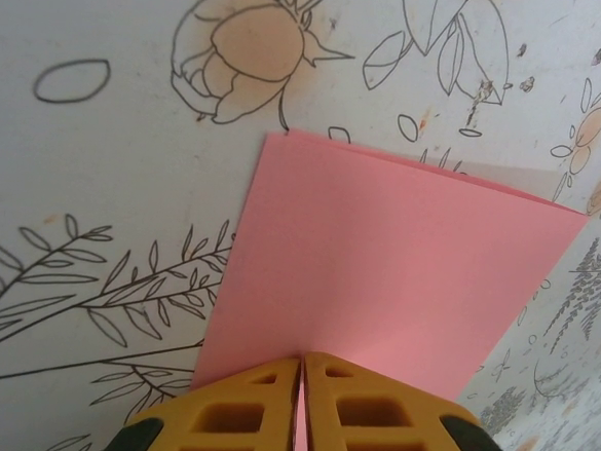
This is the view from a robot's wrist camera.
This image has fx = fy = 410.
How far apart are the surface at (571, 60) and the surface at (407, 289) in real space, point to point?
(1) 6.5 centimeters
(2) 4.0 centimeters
(1)
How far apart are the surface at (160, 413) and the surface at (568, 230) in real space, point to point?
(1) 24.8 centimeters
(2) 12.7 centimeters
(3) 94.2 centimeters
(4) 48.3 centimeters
(2)
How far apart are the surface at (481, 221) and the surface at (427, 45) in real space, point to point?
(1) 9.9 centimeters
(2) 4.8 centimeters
(2)
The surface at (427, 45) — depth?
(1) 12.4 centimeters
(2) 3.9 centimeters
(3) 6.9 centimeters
(3)
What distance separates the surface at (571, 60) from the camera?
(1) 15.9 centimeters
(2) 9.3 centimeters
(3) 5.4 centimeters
(2)
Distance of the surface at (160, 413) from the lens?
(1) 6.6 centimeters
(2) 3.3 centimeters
(1)
